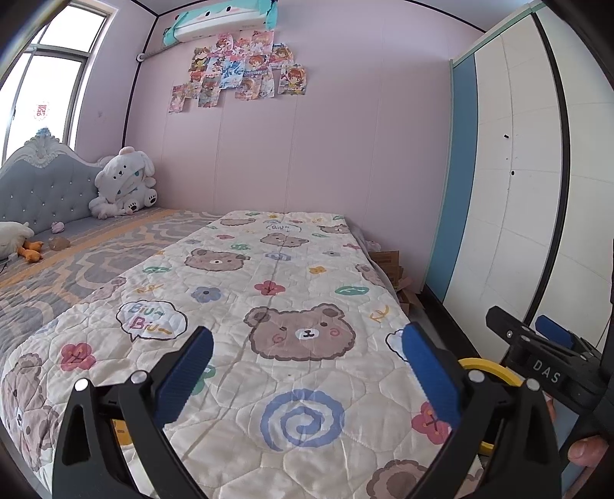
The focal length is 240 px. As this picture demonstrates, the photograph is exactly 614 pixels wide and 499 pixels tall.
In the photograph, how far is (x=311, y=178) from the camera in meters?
1.67

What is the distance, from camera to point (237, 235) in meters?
1.16

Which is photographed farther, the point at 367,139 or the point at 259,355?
the point at 367,139

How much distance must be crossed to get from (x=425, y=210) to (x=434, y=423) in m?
1.69

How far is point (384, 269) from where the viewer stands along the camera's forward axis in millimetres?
1581

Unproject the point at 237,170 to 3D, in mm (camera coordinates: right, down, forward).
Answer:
(-544, -713, 1701)

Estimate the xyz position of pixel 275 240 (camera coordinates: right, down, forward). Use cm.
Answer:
(-15.3, -10.0, 113.3)

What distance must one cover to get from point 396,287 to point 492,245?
88.7cm

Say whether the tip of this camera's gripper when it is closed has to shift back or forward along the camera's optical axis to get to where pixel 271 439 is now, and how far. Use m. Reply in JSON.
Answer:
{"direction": "forward", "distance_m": 0.101}

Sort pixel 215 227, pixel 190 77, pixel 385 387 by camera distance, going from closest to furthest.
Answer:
pixel 385 387 → pixel 215 227 → pixel 190 77

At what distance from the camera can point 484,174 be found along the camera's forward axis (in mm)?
1033

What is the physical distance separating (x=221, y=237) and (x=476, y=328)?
1.44 meters

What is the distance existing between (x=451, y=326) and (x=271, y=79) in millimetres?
2199

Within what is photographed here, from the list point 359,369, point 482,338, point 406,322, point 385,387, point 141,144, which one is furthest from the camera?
point 141,144

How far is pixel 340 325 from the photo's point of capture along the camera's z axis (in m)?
0.50

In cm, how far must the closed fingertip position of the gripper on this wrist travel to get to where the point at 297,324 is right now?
37.6

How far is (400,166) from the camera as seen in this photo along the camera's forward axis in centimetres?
156.4

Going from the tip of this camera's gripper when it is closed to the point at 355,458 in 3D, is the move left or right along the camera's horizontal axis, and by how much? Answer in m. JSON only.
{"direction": "right", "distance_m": 0.060}

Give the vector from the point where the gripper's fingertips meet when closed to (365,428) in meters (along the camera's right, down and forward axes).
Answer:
(0.080, 0.192, 0.123)

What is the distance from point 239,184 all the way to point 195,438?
1784 mm

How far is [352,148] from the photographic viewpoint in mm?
1565

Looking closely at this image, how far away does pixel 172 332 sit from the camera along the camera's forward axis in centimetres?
40.4

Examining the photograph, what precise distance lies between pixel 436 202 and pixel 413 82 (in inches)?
39.37

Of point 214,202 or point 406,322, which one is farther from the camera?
point 214,202

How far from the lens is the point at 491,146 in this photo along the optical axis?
3.044 ft

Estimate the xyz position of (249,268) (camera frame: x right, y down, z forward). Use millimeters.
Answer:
(-190, 25, 765)

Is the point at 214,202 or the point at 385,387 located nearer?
the point at 385,387
